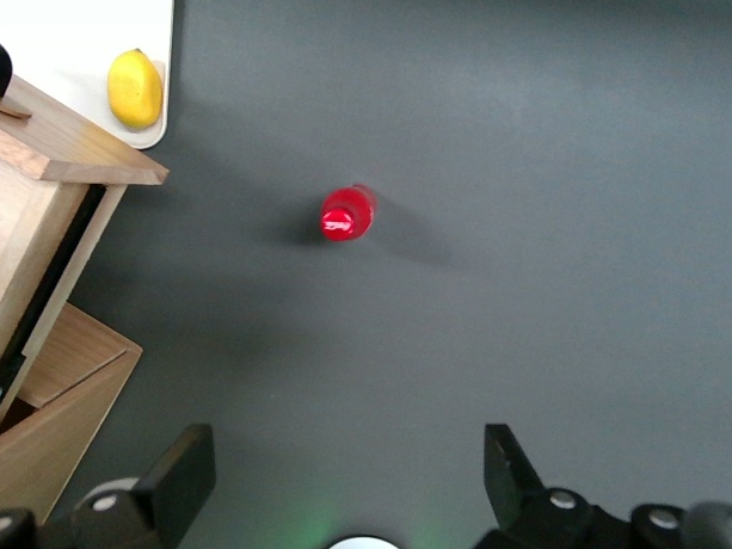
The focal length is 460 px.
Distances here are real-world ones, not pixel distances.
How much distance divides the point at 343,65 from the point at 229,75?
133 mm

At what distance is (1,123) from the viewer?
0.903 feet

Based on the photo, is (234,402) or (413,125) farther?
(234,402)

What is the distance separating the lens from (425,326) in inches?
23.69

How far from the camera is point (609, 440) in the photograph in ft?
2.073

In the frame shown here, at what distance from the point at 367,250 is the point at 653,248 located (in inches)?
14.10

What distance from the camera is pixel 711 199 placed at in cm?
54.7

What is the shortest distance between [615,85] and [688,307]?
297mm

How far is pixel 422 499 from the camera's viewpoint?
667mm

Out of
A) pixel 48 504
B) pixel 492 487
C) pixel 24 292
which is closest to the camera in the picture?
pixel 492 487

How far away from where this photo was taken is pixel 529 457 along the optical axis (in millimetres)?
643

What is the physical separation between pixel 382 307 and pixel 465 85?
28.6 centimetres

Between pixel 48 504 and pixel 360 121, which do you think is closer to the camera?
pixel 360 121

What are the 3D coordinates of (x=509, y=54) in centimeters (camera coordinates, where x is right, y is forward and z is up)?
(16.3, 51.8, 25.1)

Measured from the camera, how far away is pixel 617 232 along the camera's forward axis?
0.561 metres

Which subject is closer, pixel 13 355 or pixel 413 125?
pixel 13 355

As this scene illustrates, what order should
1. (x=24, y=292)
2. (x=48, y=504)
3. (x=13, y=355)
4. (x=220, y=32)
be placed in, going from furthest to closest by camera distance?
(x=48, y=504)
(x=220, y=32)
(x=13, y=355)
(x=24, y=292)

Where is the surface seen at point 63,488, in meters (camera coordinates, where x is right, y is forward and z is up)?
(-0.447, 0.682, -0.318)

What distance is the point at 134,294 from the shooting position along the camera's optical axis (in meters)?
0.608

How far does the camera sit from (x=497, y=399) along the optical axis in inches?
24.54

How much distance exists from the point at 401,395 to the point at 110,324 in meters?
0.405

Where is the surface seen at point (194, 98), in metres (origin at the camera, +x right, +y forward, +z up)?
(-0.203, 0.545, 0.209)

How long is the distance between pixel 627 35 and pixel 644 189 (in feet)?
0.577
